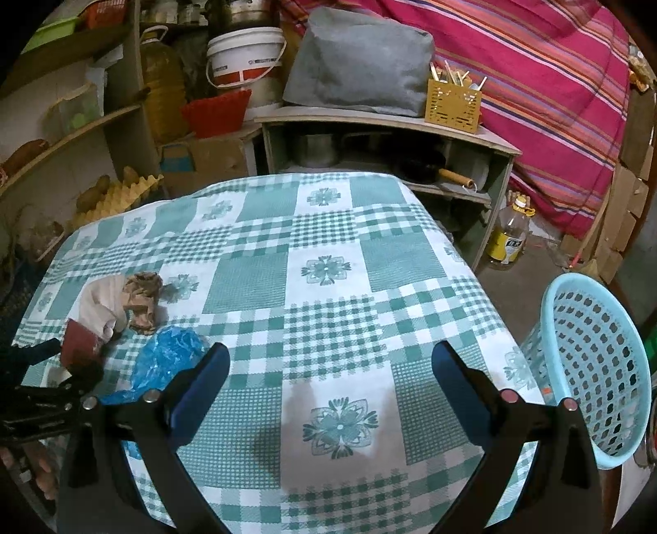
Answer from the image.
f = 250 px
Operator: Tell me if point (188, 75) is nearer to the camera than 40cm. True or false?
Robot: false
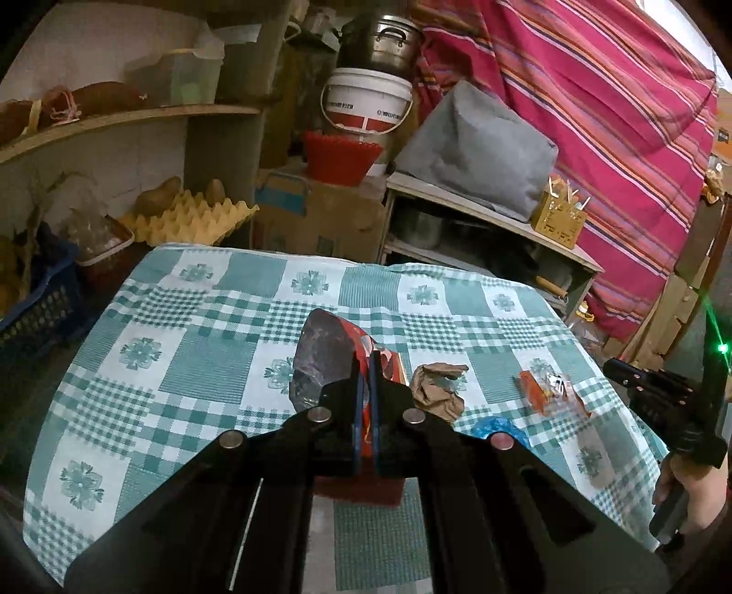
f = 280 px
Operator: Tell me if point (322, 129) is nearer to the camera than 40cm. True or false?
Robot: false
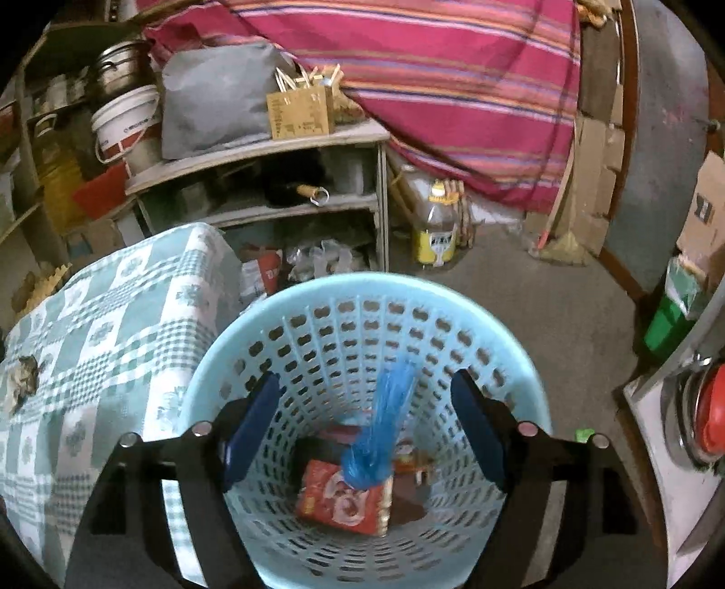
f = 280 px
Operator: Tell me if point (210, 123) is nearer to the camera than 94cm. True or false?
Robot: true
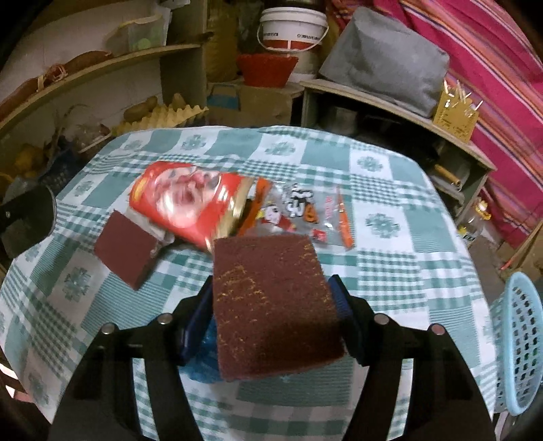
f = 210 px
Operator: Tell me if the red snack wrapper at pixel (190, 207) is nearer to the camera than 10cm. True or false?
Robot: false
